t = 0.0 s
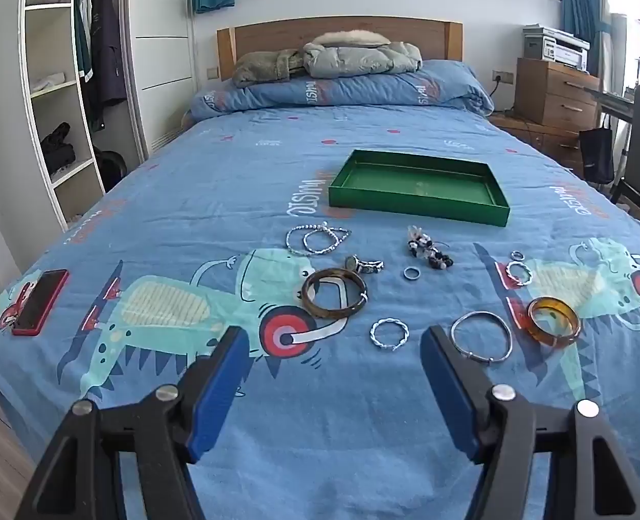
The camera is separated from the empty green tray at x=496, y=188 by 50.5 cm.
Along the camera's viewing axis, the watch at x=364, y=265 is 39.1 cm out.
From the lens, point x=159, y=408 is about 6.8 cm away.
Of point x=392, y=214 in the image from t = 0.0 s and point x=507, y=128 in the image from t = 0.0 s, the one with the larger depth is point x=507, y=128 in the image from t = 0.0 s.
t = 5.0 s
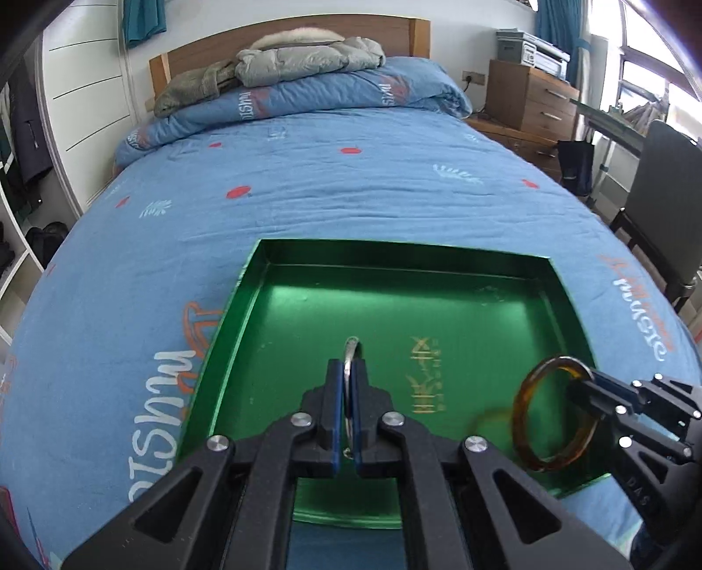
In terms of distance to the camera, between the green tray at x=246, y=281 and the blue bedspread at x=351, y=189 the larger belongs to the blue bedspread.
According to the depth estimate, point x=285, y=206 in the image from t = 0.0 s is 53.0 cm from the camera.
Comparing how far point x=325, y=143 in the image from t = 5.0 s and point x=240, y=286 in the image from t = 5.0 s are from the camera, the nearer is point x=240, y=286 in the image from t = 5.0 s.
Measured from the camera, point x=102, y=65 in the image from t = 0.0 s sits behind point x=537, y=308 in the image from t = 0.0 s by 66.8 cm.
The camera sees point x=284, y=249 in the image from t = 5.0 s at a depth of 25.1 cm.
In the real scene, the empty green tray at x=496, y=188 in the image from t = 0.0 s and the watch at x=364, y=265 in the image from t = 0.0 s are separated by 32.4 cm, point to point.
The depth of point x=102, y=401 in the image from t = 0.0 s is 25.5 cm.
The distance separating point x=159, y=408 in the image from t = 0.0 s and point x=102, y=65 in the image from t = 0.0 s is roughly 161.9 cm.
